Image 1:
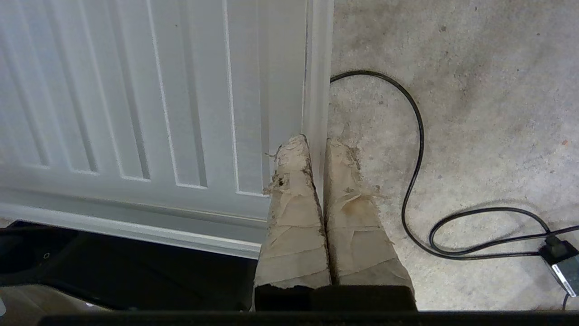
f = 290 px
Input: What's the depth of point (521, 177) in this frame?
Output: Approx. 0.445 m.
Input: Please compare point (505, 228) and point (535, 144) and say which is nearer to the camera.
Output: Point (535, 144).
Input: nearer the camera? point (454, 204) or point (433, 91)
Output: Point (433, 91).
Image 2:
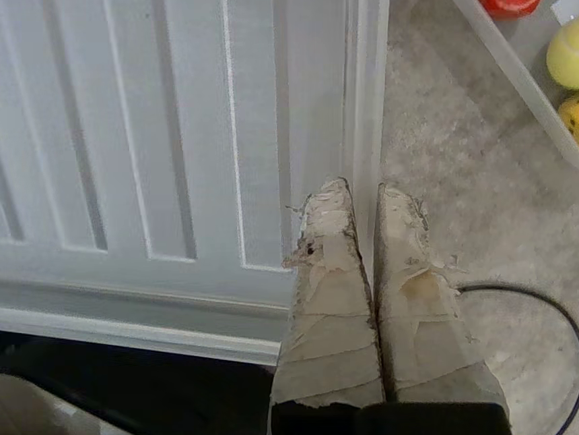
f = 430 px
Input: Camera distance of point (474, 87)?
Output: Approx. 0.422 m.
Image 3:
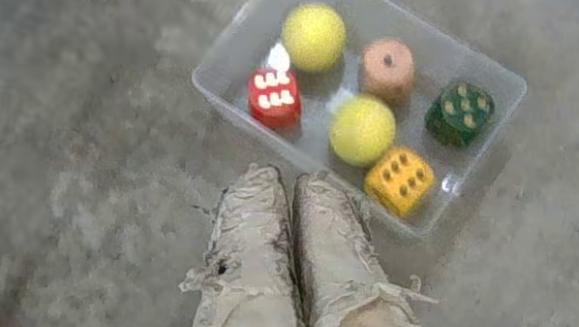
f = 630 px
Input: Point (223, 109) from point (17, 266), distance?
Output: Approx. 0.265 m.
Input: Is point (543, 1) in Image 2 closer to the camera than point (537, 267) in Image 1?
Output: Yes.
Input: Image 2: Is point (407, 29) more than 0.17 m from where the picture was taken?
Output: Yes.
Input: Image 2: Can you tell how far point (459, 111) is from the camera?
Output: Approx. 0.430 m.
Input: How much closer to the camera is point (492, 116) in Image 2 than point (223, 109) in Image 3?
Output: 0.189 m.
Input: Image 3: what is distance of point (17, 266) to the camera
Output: Approx. 0.610 m.
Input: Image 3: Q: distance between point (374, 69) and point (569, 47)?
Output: Approx. 0.214 m.
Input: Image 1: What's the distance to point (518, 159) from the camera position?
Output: Approx. 0.433 m.
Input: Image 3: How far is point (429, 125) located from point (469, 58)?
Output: Approx. 0.074 m.
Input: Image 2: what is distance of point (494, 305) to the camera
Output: Approx. 0.479 m.
